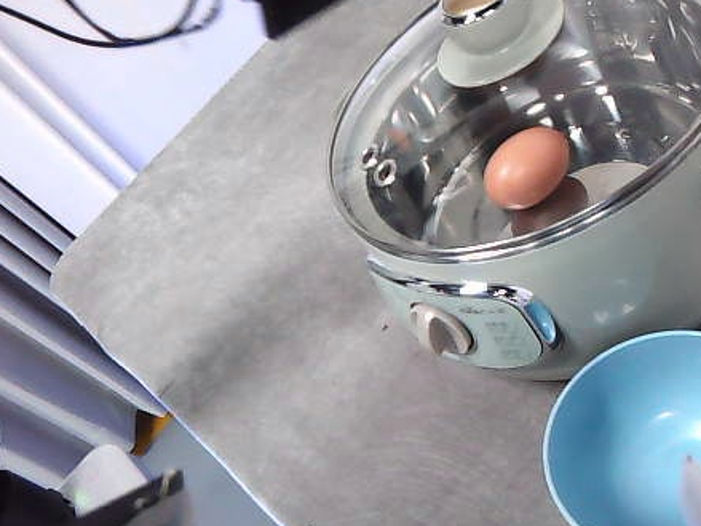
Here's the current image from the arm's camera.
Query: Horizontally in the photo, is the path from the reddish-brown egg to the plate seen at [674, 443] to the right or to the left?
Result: right
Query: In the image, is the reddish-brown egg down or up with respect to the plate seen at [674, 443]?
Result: up
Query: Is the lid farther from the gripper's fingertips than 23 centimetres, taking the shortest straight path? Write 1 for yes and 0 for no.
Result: 1
